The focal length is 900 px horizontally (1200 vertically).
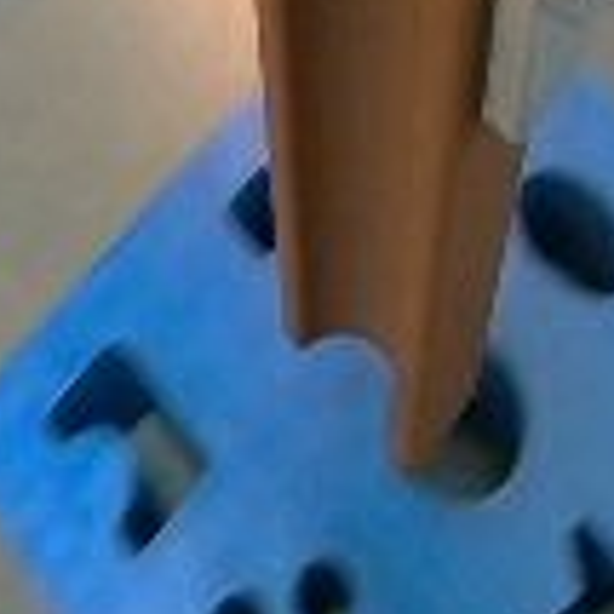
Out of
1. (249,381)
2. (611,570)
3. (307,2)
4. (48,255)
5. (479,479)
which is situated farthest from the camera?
(48,255)

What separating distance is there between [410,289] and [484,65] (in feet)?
0.160

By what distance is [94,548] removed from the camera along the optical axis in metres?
0.284

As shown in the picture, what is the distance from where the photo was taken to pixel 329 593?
28.9 centimetres

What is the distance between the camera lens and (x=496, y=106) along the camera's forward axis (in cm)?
12.5

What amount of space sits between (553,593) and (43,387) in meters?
0.168

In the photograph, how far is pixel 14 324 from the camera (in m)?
0.370

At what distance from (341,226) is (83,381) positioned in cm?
14.3

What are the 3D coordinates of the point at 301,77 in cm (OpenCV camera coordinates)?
(-0.1, -3.2, 16.3)

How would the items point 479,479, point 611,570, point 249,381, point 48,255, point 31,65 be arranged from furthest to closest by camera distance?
1. point 31,65
2. point 48,255
3. point 479,479
4. point 249,381
5. point 611,570

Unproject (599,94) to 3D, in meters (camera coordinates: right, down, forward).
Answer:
(0.108, -0.058, 0.320)

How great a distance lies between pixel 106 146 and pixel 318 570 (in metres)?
0.185

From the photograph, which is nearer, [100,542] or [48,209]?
[100,542]

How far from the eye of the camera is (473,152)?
137mm

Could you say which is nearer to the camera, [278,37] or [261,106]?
[278,37]

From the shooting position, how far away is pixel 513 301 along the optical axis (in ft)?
0.970

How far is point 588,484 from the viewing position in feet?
0.897

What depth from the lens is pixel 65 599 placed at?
28.0 centimetres

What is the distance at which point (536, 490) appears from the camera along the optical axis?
0.275 metres

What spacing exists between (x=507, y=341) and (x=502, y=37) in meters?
0.183

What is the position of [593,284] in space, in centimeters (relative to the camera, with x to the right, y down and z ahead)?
(11.0, -0.7, 33.9)

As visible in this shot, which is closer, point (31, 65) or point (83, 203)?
point (83, 203)

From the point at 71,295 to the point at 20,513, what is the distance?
0.057 metres
